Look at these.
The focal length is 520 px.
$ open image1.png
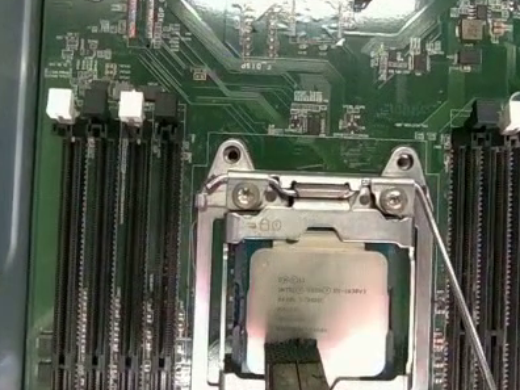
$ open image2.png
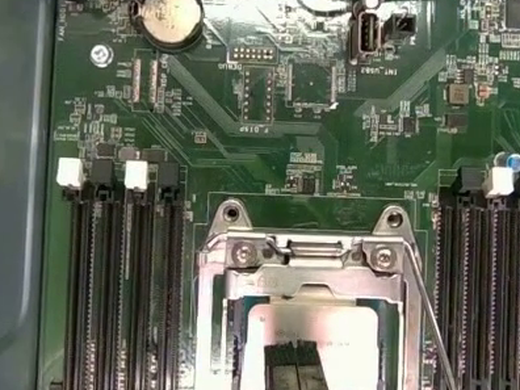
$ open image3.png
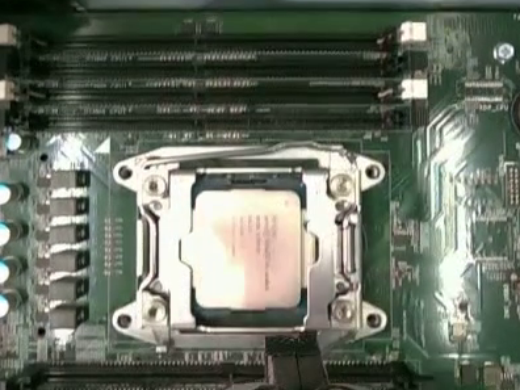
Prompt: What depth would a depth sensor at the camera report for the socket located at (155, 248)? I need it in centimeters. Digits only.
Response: 19.5

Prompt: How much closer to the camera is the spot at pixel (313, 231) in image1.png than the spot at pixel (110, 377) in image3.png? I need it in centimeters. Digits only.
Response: 3.7

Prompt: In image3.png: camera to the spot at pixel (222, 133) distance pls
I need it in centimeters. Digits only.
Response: 19.8

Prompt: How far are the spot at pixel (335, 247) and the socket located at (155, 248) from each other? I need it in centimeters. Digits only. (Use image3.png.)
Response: 6.6

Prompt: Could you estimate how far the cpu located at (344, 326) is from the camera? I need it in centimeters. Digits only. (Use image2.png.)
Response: 17.3

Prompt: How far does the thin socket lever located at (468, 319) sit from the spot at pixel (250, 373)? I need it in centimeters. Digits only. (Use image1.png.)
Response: 7.1

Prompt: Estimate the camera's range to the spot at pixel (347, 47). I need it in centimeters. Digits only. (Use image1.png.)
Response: 16.7

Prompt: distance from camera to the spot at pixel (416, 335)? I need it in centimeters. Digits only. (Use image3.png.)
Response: 20.1

